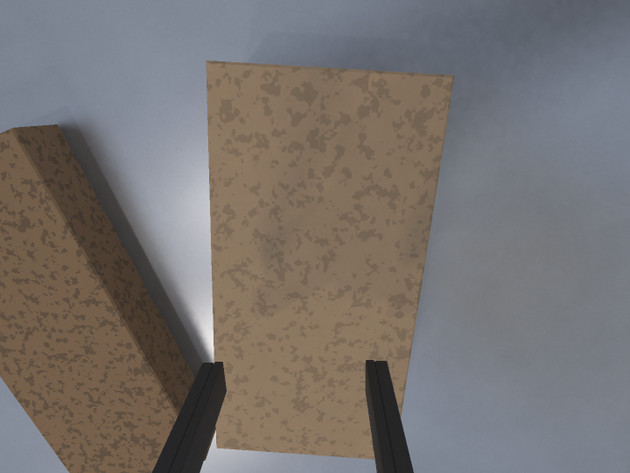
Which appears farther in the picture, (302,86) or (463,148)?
(463,148)

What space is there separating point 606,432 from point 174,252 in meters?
0.245

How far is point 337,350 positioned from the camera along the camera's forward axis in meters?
0.147

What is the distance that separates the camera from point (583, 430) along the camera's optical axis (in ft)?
0.700

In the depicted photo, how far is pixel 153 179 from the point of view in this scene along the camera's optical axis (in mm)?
177

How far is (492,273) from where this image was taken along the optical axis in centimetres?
18.6

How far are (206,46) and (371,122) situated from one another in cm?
8.3

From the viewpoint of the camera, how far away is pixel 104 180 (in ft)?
0.585

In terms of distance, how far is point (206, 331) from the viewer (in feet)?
0.660

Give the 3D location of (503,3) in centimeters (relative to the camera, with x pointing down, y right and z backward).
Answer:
(-8.9, 7.2, -15.1)

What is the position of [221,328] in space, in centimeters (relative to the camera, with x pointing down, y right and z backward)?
(3.4, -3.4, -14.6)

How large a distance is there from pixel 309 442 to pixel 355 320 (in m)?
0.059

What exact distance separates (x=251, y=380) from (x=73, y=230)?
9.3cm

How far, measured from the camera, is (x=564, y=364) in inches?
7.91

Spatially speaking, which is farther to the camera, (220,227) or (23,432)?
(23,432)

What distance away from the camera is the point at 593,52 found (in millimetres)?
156

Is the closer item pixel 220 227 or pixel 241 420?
pixel 220 227

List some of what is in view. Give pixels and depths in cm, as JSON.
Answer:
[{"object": "box", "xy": [317, 243], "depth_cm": 13.4}]
